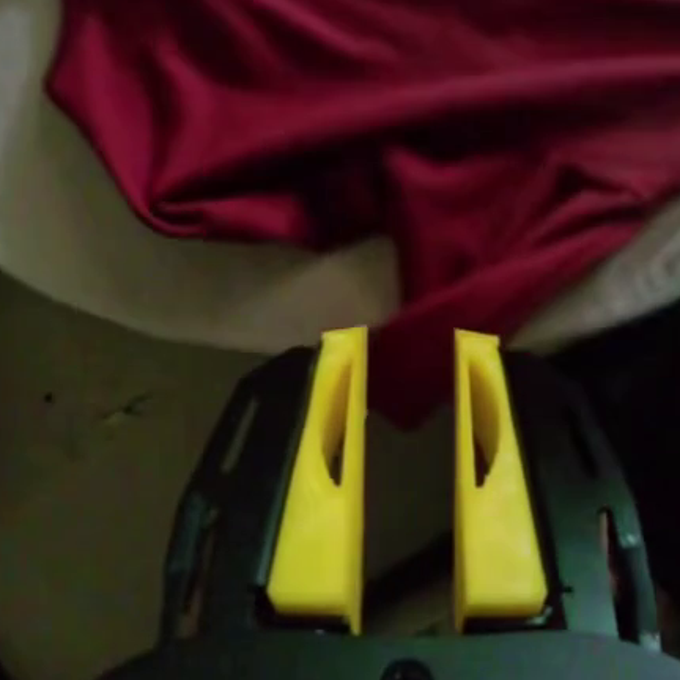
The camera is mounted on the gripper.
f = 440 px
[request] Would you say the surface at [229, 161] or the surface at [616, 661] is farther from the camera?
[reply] The surface at [229, 161]
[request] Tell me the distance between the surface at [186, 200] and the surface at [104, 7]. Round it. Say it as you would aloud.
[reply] Fifteen centimetres
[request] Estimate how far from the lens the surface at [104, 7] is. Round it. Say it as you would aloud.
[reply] Twenty centimetres
